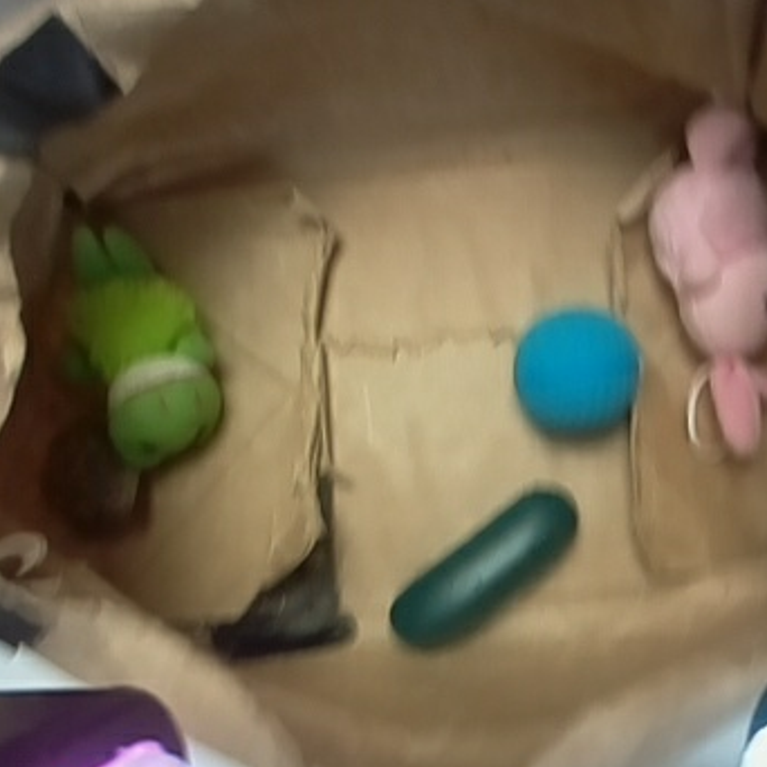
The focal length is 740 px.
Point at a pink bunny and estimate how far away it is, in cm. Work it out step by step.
Pixel: (723, 252)
Edge pixels: (699, 113), (760, 414)
Apparent span = √((760 - 699)² + (414 - 113)²) = 307 px
Physical span ≈ 10.0 cm
Depth = focal length × physical span / apparent span = 740 × 10.0 / 307 = 24.1 cm
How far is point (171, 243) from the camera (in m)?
0.267
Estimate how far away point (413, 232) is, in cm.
27.1
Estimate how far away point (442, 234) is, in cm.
27.1
